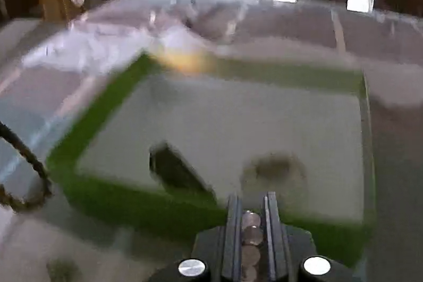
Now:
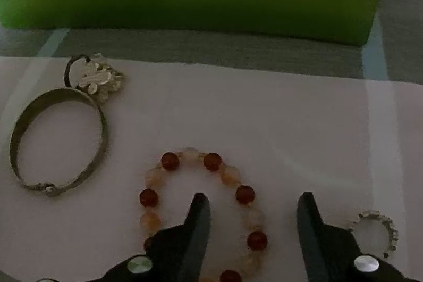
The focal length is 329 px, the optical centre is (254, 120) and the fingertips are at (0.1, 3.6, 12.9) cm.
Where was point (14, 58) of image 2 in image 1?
[87, 245]
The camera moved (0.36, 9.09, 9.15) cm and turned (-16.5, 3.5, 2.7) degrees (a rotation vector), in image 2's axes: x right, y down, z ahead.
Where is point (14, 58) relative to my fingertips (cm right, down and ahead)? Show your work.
In image 1: (87, 245)
Lens distortion: too large to triangulate
Depth by eye ≈ 18.6 cm
Right of the camera ≈ -17.3 cm
Down from the camera ≈ -4.4 cm
From the fingertips = (right, down, depth) - fingertips = (-17.3, -4.4, 18.6) - (0.1, 3.6, 12.9) = (-17.4, -8.0, 5.7) cm
Between the fingers? no
